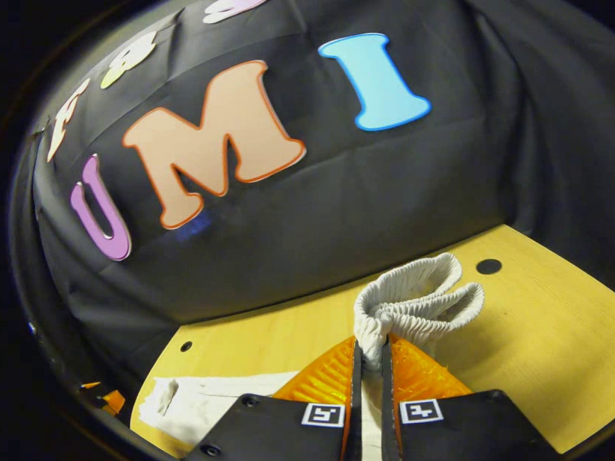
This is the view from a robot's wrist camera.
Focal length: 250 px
### Which is farther from the spot the photo was taken from, the spot at (498, 323) or the spot at (493, 122)?
Options: the spot at (493, 122) | the spot at (498, 323)
the spot at (493, 122)

### Which is farther from the spot the photo was taken from, the spot at (318, 353) or the spot at (463, 192)?
Options: the spot at (318, 353) | the spot at (463, 192)
the spot at (463, 192)

### Which is farther from the spot the photo was taken from, the spot at (425, 148) or the spot at (261, 74)?
Options: the spot at (425, 148) | the spot at (261, 74)
the spot at (425, 148)

### What distance separates the spot at (318, 353) from the spot at (463, 192)?
Options: 11 in | 68 in | 37 in | 20 in
20 in

### camera to the spot at (324, 117) distance pls
Options: 17 in | 8 in
17 in

